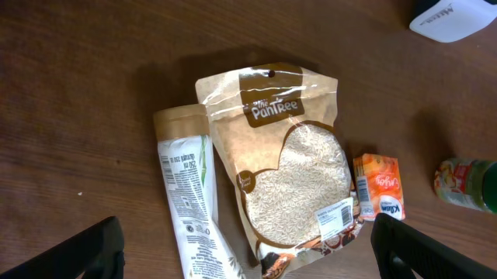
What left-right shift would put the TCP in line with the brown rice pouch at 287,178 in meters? Right by 0.043 metres.
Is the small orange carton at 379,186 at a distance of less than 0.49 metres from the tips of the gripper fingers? Yes.
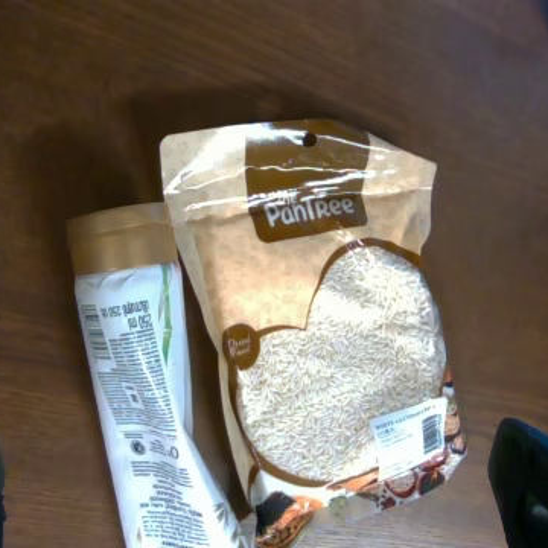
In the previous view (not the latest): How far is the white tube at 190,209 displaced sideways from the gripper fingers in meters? Left by 0.050 metres.
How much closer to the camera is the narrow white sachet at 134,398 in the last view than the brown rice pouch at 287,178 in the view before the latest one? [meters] 0.057 metres.
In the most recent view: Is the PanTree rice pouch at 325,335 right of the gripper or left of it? Right.
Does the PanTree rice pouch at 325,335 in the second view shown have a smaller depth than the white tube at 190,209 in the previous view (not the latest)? No.
